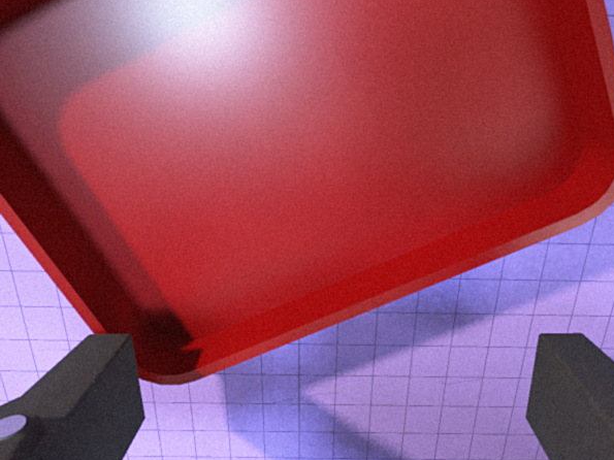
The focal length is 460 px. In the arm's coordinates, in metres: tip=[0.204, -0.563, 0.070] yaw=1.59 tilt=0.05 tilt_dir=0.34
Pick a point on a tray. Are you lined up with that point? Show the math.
Tray: pixel (295, 144)
Where the gripper would land: (333, 327)
Offset right in the picture ≈ -0.008 m
Offset up in the picture ≈ 0.048 m
Picture right, in the arm's axes = (cos(yaw), sin(yaw)) = (cos(1.59), sin(1.59)) = (-0.019, 1.000)
Picture up, in the arm's axes = (-sin(yaw), cos(yaw)) = (-1.000, -0.019)
Move = offset right * picture right + offset up * picture up = -0.008 * (-0.019, 1.000) + 0.048 * (-1.000, -0.019) = (-0.048, -0.009) m
Goal = tip + move = (0.204, -0.563) + (-0.048, -0.009) = (0.156, -0.572) m
Distance to move = sqrt((-0.048)^2 + (-0.009)^2) = 0.049 m
Lined up (within 0.02 m)? 0.049 >= 0.02, so no
